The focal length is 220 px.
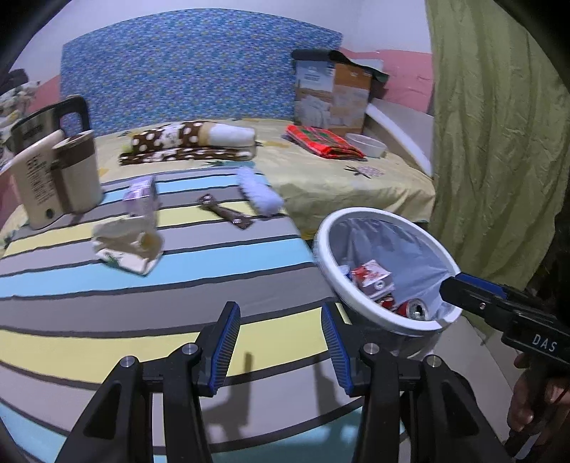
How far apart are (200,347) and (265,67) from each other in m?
1.562

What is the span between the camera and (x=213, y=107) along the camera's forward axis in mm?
1128

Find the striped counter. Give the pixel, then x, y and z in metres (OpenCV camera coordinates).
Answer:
(107, 280), at (-0.194, 0.034, 0.184)

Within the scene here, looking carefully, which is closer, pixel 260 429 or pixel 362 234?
pixel 260 429

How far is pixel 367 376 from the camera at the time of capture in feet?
0.211

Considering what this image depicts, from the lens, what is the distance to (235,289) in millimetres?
209

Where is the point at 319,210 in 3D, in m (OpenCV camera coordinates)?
(0.111, -0.117, 0.648)

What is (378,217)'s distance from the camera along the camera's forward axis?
1.200 feet

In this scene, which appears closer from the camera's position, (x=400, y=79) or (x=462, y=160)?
(x=462, y=160)

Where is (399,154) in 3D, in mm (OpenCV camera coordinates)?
(653, -534, 1022)

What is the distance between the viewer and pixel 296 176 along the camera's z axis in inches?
24.62

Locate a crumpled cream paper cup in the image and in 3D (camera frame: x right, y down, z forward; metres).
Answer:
(128, 245), at (-0.169, -0.004, 0.196)

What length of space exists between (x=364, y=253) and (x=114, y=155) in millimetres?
980

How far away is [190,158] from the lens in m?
0.651

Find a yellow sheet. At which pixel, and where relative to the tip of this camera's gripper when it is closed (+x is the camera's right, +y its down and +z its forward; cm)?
(338, 177), offset (18.0, -26.9, 54.1)

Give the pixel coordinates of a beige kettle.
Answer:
[59, 177]

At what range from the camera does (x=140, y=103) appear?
89.8 cm

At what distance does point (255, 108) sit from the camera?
48.70 inches

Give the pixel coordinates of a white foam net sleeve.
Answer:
[258, 196]

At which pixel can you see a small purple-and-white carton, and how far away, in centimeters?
(142, 196), 22.8 centimeters

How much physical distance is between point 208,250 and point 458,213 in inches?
40.15

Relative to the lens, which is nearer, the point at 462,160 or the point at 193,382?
the point at 193,382

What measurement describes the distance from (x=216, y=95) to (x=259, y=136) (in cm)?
52.6
